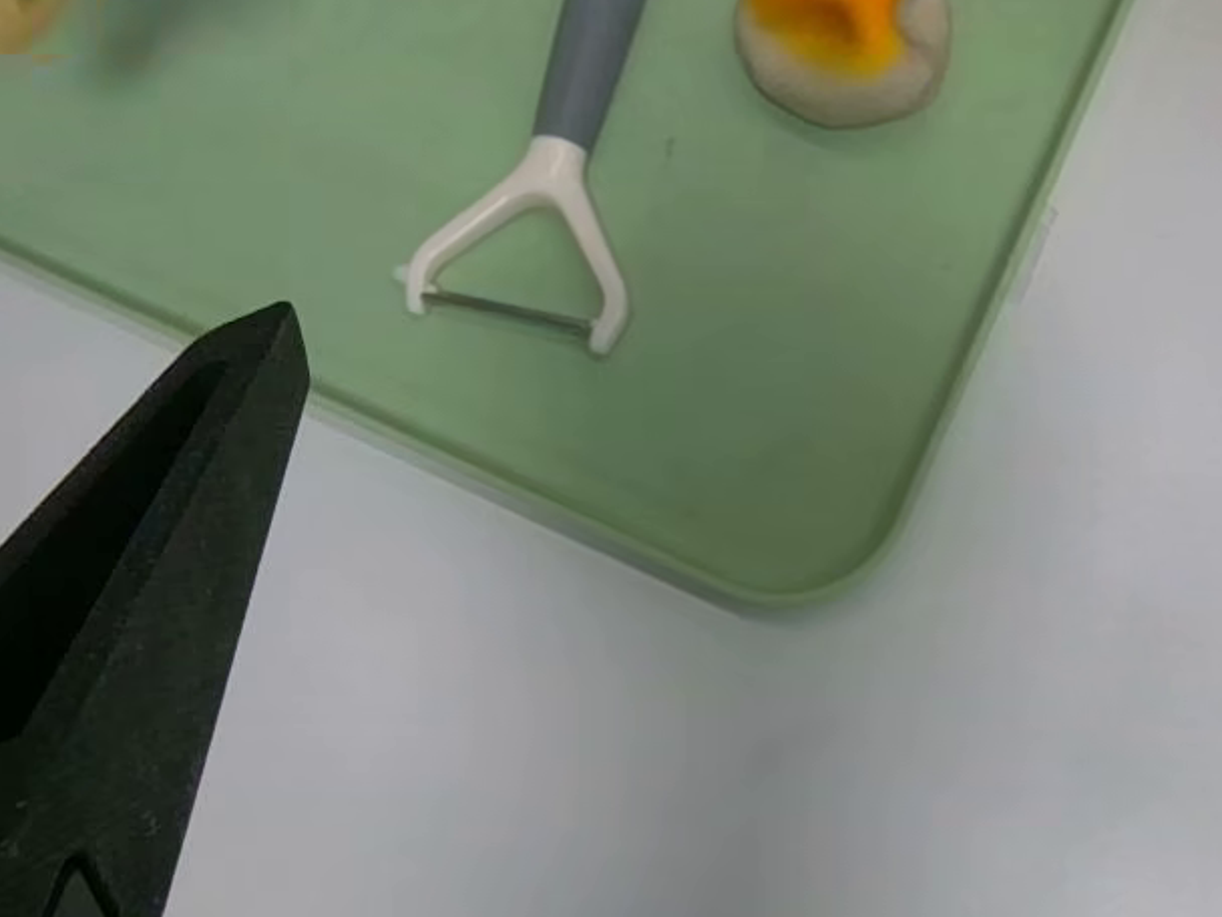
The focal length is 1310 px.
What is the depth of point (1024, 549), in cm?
34.0
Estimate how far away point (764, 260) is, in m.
0.37
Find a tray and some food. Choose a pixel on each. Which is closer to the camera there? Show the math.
Tray: pixel (268, 107), depth ~ 41.5 cm
Food: pixel (841, 3), depth ~ 34.6 cm
Depths: 34.6 < 41.5
Answer: food
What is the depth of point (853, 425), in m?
0.35
